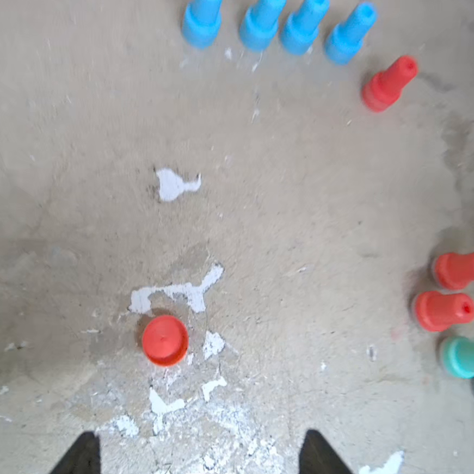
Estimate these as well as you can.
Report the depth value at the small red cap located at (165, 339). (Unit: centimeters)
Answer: Roughly 21.2 cm.
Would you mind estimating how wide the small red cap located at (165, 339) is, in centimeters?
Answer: 2.7 cm, roughly.
